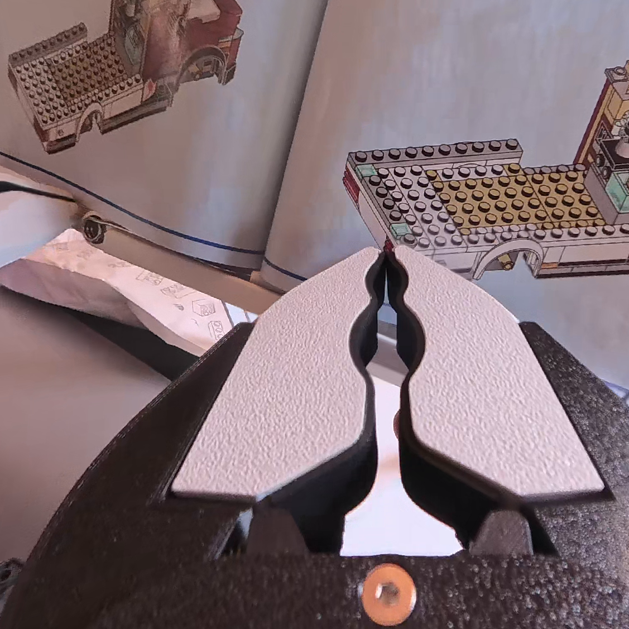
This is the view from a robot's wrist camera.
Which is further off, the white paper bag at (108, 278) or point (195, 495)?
the white paper bag at (108, 278)
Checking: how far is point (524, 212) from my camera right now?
About 127 mm from the camera.
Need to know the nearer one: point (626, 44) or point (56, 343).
The closer one is point (626, 44).
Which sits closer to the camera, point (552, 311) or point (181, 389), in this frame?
Point (181, 389) is closest.
